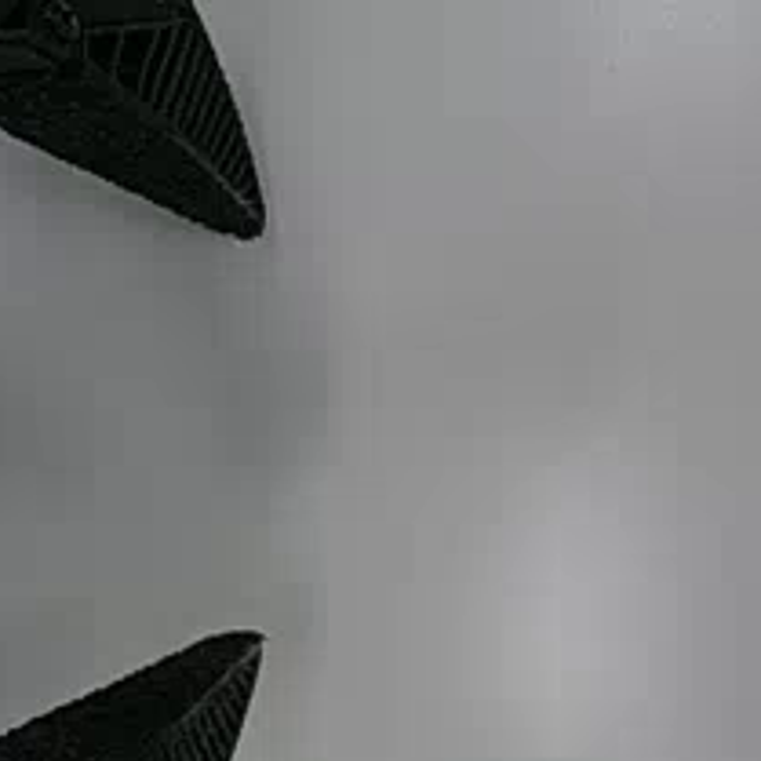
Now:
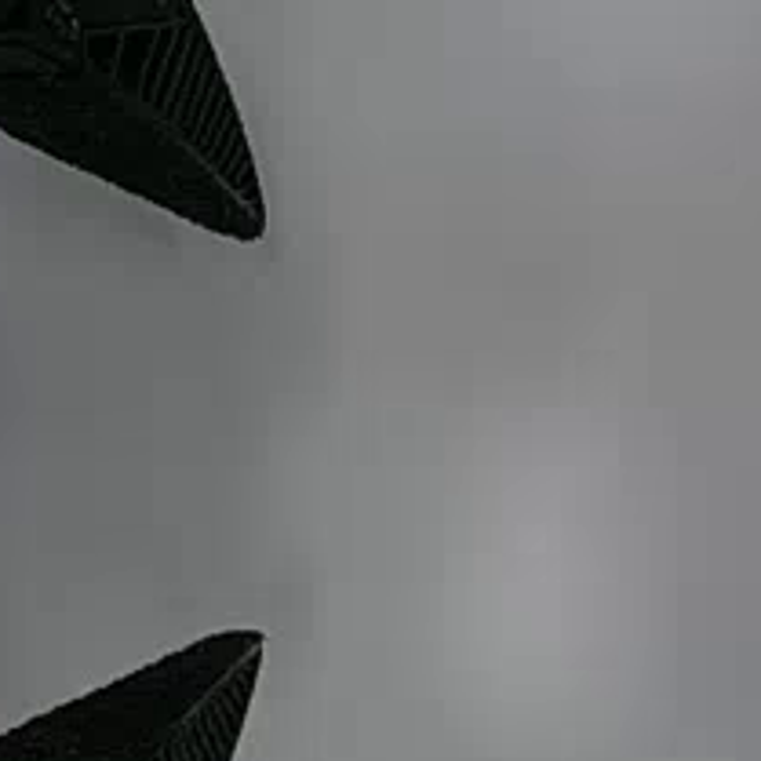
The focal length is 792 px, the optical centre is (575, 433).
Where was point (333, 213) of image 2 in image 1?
[339, 166]
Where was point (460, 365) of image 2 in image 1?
[477, 340]
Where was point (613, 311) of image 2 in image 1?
[644, 283]
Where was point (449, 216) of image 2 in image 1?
[465, 173]
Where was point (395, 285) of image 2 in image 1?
[406, 248]
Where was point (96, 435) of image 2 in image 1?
[82, 405]
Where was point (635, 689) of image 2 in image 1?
[669, 709]
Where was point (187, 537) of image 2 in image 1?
[179, 521]
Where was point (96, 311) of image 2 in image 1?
[83, 268]
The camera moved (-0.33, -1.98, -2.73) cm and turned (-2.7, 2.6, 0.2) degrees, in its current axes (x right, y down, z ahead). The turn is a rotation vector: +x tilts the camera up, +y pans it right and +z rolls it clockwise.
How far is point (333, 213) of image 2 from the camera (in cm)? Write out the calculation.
Match in image 1: (339, 166)
Lens distortion: small
Corrected for the turn = (339, 166) rotated by (2.7, -2.6, -0.2) degrees = (294, 120)
Parallax in y = 120 − 213 = -93 px
Pixels from centre = 120 − 433 = -313 px
Depth = (focal length × move down − pixels from centre × move ahead) / parallax = (792 × (-1.98) − (-313) × (-2.73)) / (-93) = (-1568.16 − 854.49) / (-93) = -2422.65 / (-93) = 26.1 cm
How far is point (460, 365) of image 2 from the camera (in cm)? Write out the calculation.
Match in image 1: (477, 340)
Lens distortion: small
Corrected for the turn = (477, 340) rotated by (2.7, -2.6, -0.2) degrees = (439, 302)
Parallax in y = 302 − 365 = -63 px
Pixels from centre = 302 − 433 = -131 px
Depth = (focal length × move down − pixels from centre × move ahead) / parallax = (792 × (-1.98) − (-131) × (-2.73)) / (-63) = (-1568.16 − 357.63) / (-63) = -1925.79 / (-63) = 30.6 cm
